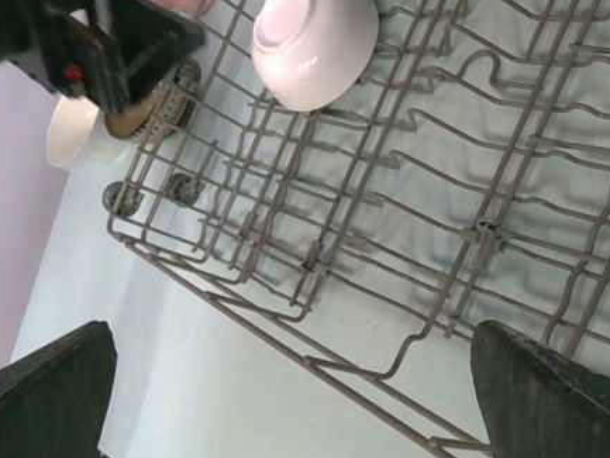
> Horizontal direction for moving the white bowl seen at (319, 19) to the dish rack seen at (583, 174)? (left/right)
right
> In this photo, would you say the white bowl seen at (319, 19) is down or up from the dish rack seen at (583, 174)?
up
